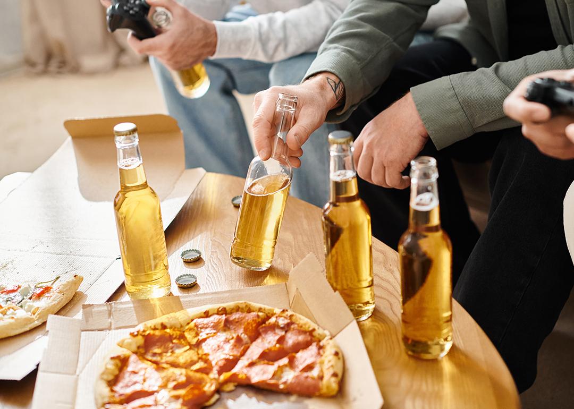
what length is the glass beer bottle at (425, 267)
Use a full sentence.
Judging from the image, the glass beer bottle at (425, 267) is about 22.1cm long.
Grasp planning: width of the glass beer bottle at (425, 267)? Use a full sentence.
From the image, the width of the glass beer bottle at (425, 267) is estimated at 5.5cm.
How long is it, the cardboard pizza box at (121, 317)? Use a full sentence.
Based on the photo, the length of the cardboard pizza box at (121, 317) is estimated at 36.4cm.
